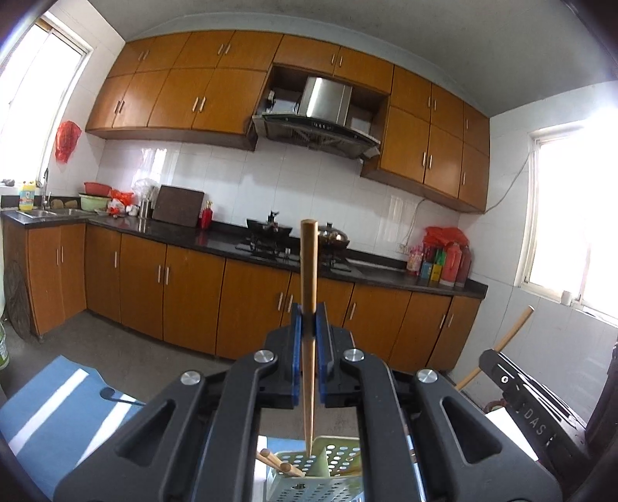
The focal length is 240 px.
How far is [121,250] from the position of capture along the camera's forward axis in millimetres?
1149

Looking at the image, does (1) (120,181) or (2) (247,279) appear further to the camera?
(1) (120,181)

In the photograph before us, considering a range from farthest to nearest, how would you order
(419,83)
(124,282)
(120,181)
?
(120,181) > (419,83) > (124,282)

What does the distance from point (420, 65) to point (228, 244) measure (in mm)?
2132

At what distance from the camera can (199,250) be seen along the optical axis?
1.21m

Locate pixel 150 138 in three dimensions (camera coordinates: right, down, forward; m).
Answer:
(-1.324, -0.955, 1.489)

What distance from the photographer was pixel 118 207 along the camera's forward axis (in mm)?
1449

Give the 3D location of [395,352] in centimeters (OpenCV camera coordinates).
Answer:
(59.5, 68.5, 144.6)

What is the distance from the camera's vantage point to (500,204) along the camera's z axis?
142.8 cm

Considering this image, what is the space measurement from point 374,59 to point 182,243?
6.146 ft

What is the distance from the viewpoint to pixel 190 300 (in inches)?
49.04

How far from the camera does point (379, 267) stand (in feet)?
6.02

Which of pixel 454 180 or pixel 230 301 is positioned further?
pixel 454 180

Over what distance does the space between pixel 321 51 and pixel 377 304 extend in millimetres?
1821

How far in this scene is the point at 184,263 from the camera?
1.21 meters

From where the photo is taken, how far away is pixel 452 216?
76.50 inches

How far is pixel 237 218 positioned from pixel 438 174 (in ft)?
5.13

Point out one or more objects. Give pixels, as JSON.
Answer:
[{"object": "perforated holder", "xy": [336, 460]}]
